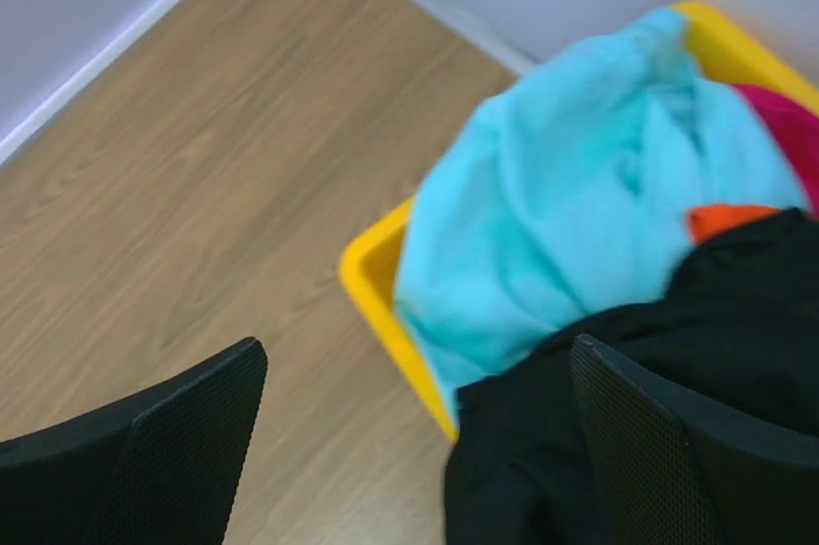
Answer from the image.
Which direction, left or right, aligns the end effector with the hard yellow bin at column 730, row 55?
Right.

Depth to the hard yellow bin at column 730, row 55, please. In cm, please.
26.8 centimeters.

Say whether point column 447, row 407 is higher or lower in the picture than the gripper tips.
Lower.

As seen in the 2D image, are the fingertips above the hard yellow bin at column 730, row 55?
No.

